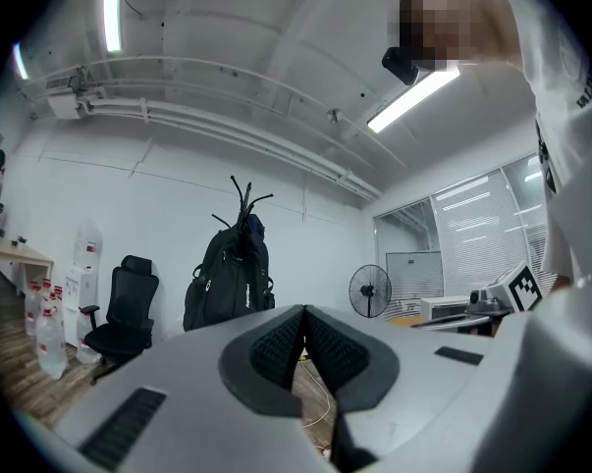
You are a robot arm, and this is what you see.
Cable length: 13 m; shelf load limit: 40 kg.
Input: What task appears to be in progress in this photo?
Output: Unclear; possibly setting up or testing a gripper.
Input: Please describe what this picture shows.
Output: A wide-angle view past a dark gripper shows a white-walled room with a black office chair, a backpack hanging on a stand, a fan, large plastic bottles and a person in white at the right.
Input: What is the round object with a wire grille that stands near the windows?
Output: It is an electric fan.
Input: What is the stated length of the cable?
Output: The stated length of the cable is 13 m.
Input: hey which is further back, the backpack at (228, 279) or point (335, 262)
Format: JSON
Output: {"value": "point (335, 262)"}
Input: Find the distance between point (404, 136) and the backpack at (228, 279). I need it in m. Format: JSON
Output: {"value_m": 3.33}
